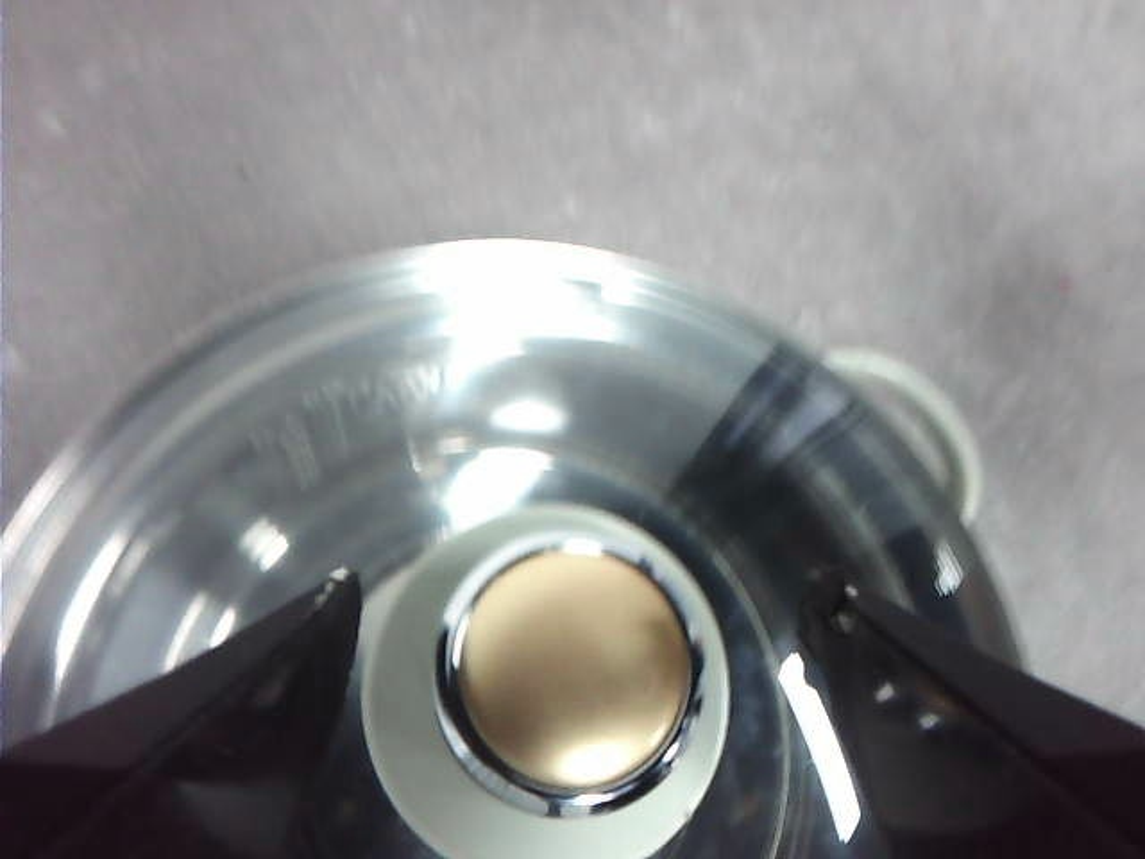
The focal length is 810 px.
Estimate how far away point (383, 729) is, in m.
0.149
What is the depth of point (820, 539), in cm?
24.0
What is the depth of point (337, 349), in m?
0.218
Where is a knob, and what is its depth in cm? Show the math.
Pixel: (569, 689)
Edges: (488, 584), (657, 753)
Size in the image = √((657 − 488)² + (753 − 584)²) = 239 px
Real size ≈ 3.9 cm
Distance from the camera = focal length × real size / size in the image = 810 × 3.9 / 239 = 13.2 cm
